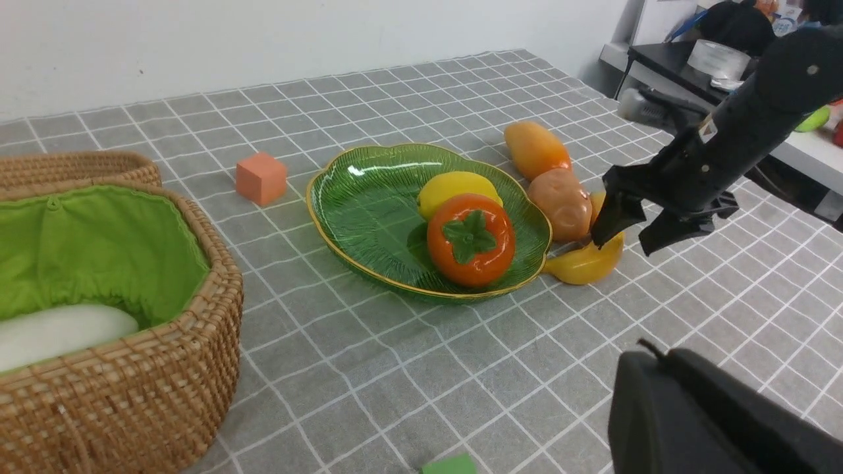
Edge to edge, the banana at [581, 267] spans 4 cm.
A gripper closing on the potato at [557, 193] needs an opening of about 5 cm.
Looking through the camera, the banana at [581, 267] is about 62 cm away.
